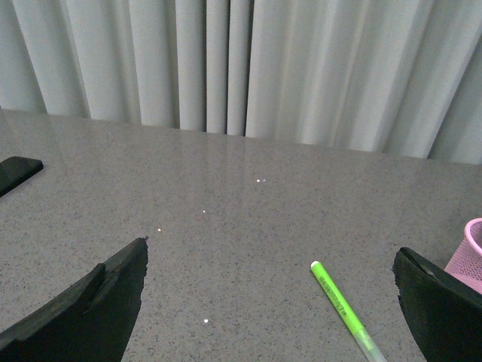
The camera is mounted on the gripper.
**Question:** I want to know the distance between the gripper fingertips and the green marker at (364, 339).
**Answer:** Approximately 265mm.

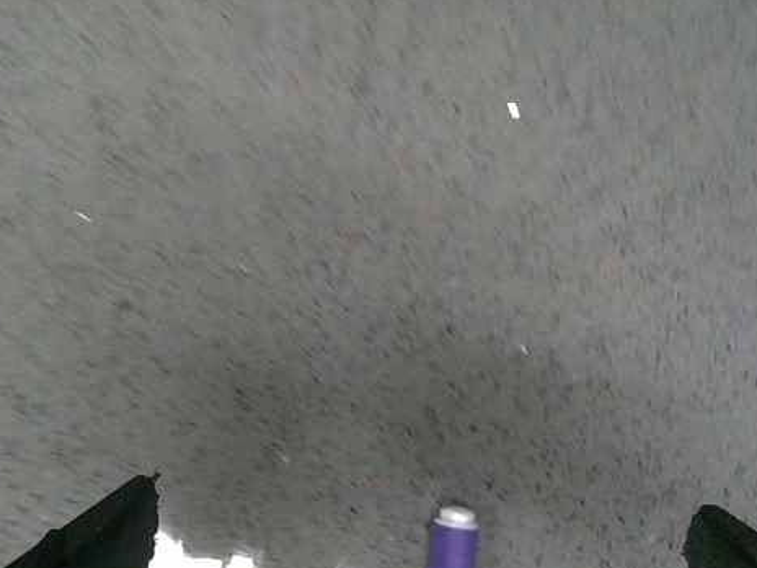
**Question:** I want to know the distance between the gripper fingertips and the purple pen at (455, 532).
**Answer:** Approximately 116mm.

